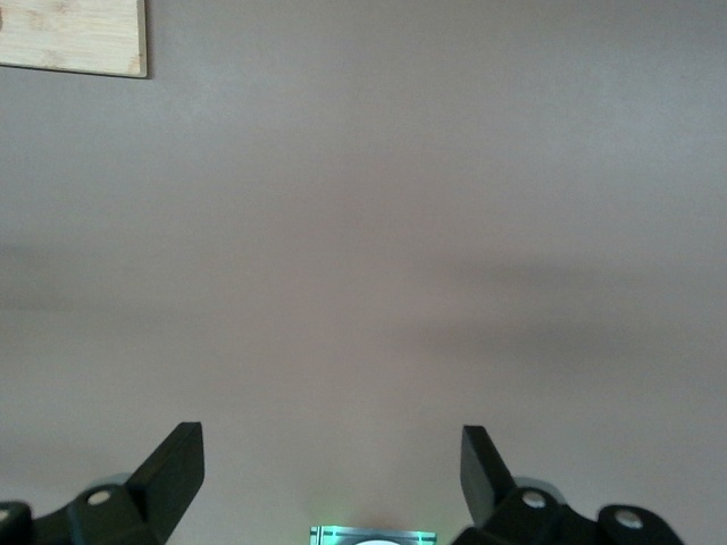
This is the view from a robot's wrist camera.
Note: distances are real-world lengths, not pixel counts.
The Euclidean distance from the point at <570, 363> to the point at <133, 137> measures 63.1 cm.
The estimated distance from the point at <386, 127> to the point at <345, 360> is 30.5 cm.
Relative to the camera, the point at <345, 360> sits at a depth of 59.7 cm.
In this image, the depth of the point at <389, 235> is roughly 55.3 cm.
